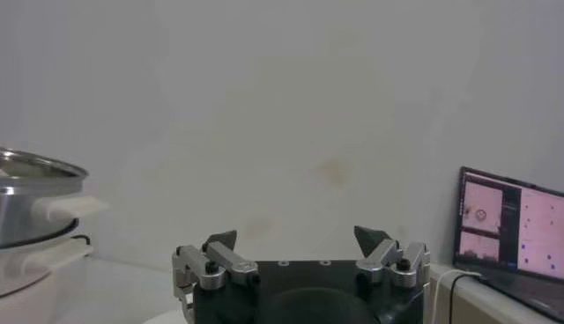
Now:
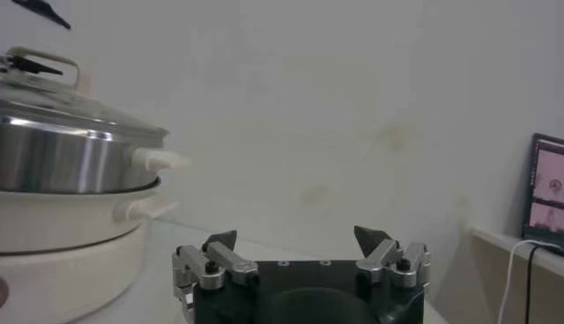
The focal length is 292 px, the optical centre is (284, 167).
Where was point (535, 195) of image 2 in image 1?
[464, 224]
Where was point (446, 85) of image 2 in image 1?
[381, 122]
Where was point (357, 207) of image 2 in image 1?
[299, 239]
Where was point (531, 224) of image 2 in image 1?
[461, 252]
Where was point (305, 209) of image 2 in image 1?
[248, 242]
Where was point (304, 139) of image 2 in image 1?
[246, 173]
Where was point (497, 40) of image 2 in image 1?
[425, 81]
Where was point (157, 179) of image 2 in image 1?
[74, 222]
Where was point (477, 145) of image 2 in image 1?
[411, 178]
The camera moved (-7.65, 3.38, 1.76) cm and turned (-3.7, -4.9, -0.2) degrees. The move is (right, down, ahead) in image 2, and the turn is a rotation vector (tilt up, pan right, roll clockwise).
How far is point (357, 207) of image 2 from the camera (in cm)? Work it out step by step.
Same point in image 1: (299, 239)
Lens distortion: small
Corrected for the turn = (299, 239) rotated by (3.7, 4.9, 0.2) degrees = (324, 220)
Parallax in x = 324 - 357 = -33 px
Pixels from centre = 324 - 284 = 40 px
Depth = (focal length · move right - pixels from centre · move ahead) / parallax = (292 · (-7.65) - 40 · 1.76) / (-33) = (-2233.8 - 70.4) / (-33) = -2304.2 / (-33) = 69.8 cm
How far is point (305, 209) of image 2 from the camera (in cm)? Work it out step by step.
Same point in image 1: (248, 242)
Lens distortion: small
Corrected for the turn = (248, 242) rotated by (3.7, 4.9, 0.2) degrees = (273, 222)
Parallax in x = 273 - 305 = -32 px
Pixels from centre = 273 - 284 = -11 px
Depth = (focal length · move right - pixels from centre · move ahead) / parallax = (292 · (-7.65) - (-11) · 1.76) / (-32) = (-2233.8 - (-19.36)) / (-32) = -2214.44 / (-32) = 69.2 cm
